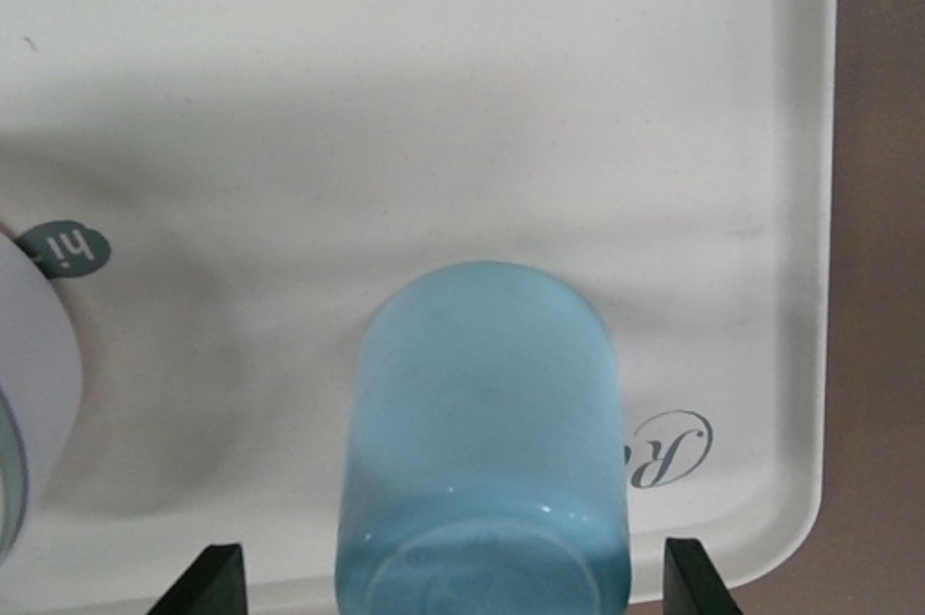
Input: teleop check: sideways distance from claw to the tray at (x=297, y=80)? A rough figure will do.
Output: left by 0.04 m
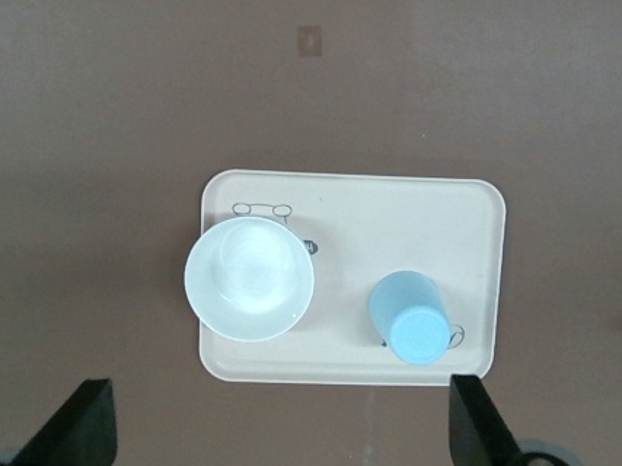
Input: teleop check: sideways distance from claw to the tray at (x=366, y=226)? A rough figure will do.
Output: right by 0.06 m
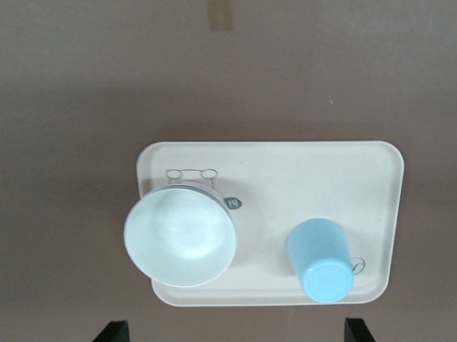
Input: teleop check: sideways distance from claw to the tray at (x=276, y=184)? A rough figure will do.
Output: right by 0.03 m
